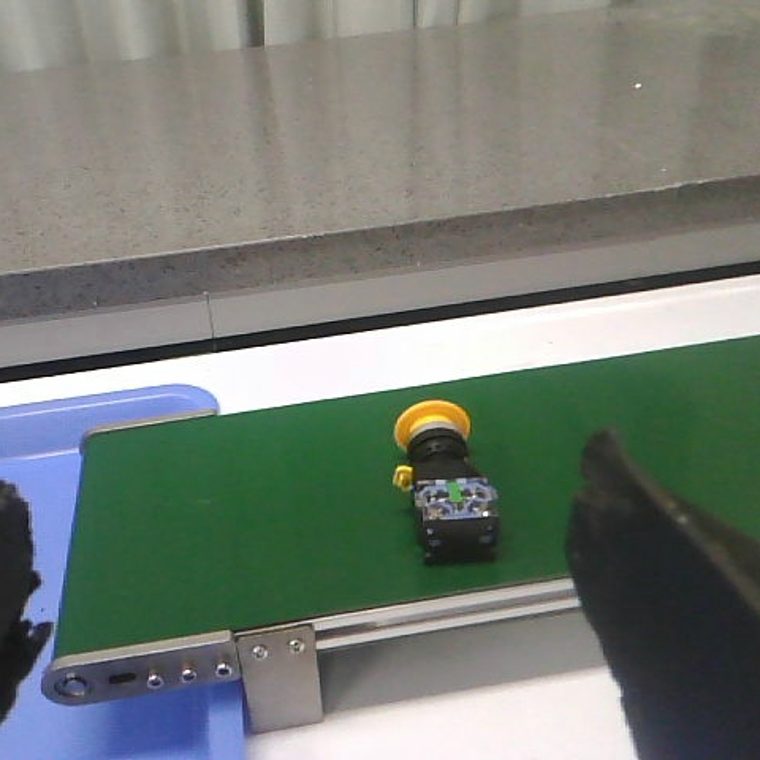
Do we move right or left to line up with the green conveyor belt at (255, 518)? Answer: That's left.
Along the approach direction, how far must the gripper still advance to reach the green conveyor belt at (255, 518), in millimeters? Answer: Estimated 226 mm.
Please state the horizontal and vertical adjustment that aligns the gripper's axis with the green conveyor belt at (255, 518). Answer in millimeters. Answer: Go 18 mm left and 137 mm down.
